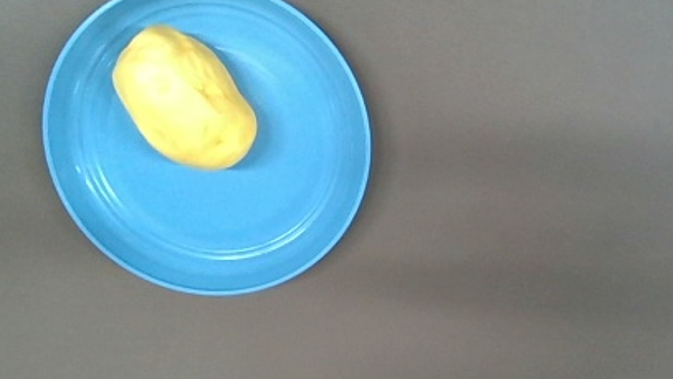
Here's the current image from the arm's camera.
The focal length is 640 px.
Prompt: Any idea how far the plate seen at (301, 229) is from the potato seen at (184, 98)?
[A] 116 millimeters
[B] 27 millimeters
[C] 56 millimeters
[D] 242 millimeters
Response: A

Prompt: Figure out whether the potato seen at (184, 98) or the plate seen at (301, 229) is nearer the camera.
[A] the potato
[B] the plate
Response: A

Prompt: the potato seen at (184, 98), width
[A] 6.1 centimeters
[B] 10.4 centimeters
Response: A

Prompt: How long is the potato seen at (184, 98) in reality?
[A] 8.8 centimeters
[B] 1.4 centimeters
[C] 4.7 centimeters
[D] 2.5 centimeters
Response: A

